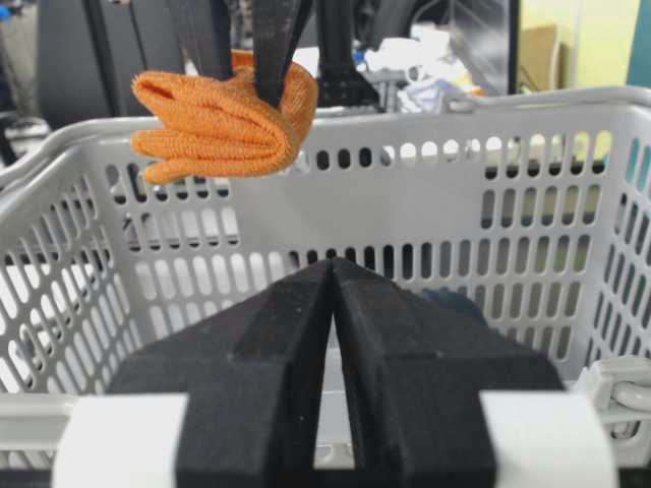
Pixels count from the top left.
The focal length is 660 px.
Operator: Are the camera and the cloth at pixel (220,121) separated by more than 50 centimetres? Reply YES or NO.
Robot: NO.
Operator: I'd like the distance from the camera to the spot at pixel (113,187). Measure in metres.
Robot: ~0.44 metres.
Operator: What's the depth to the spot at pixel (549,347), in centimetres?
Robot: ~47 centimetres.
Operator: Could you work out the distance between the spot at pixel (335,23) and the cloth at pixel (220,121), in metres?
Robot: ~0.60 metres.
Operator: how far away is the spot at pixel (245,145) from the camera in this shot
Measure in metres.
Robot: ~0.22 metres.
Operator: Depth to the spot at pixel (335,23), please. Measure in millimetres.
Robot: ~772 millimetres.
